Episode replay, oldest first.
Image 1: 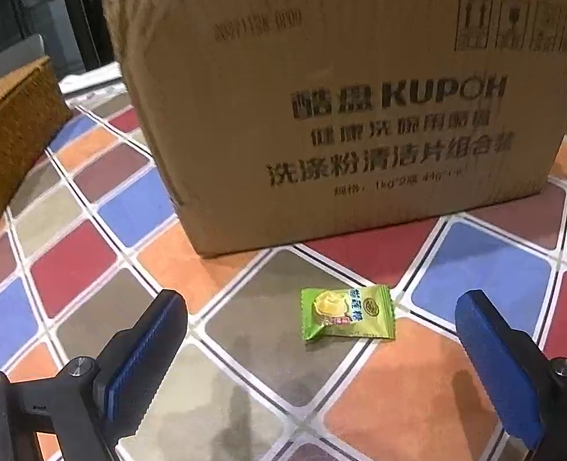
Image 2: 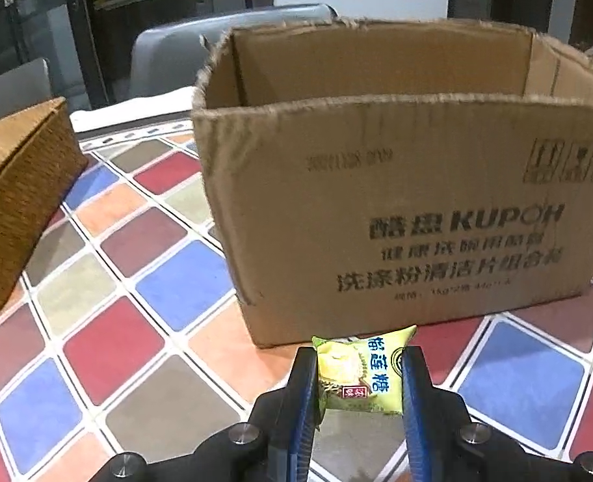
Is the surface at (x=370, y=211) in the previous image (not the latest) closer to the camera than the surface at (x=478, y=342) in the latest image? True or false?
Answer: true
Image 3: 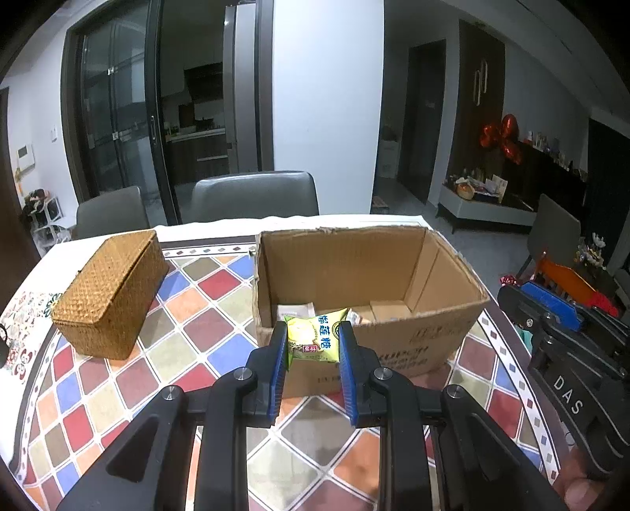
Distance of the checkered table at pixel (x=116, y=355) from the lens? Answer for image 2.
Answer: ~9.6 inches
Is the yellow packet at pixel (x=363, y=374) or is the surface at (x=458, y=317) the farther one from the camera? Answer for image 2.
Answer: the surface at (x=458, y=317)
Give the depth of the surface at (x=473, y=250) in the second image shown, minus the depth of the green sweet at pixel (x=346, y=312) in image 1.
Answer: 1.2 inches
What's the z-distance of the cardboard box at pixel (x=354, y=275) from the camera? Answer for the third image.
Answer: ~13.5 inches
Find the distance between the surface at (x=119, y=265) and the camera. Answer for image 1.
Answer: ~8.6 inches
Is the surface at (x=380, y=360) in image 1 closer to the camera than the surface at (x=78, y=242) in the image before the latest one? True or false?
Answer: true
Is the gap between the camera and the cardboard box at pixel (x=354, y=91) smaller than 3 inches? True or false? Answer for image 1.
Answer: false
